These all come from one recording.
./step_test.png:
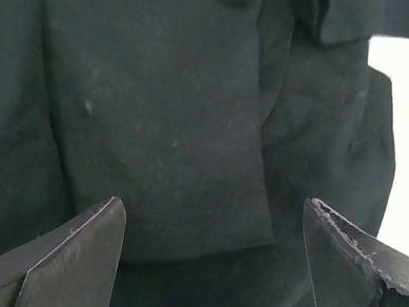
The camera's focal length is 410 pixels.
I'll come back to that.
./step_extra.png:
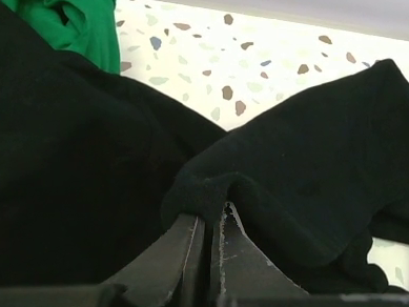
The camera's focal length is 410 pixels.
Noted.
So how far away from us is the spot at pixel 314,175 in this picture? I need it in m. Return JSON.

{"estimate_m": 0.297}

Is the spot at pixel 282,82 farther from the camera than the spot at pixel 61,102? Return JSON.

{"estimate": true}

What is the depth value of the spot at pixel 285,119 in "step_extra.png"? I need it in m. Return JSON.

{"estimate_m": 0.283}

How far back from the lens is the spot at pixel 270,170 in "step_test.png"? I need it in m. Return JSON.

{"estimate_m": 0.193}

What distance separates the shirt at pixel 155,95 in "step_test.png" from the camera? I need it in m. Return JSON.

{"estimate_m": 0.170}

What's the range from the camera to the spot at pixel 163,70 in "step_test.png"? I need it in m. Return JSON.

{"estimate_m": 0.172}

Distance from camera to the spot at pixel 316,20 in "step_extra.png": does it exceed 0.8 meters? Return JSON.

{"estimate": false}

